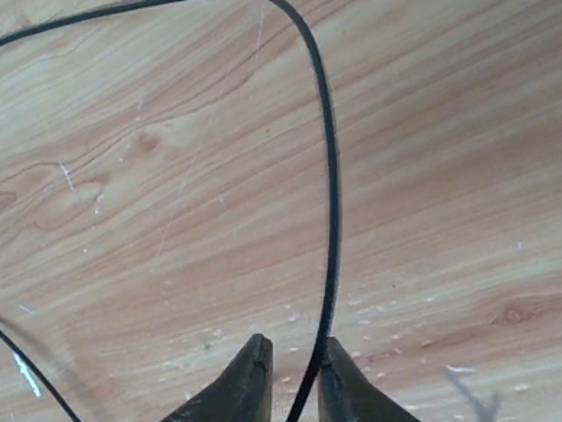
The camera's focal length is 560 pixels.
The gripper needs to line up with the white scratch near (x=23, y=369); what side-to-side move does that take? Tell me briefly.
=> That's 13.2 cm left.
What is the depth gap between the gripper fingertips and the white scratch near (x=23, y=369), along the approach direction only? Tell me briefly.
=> Around 6.5 cm to go.
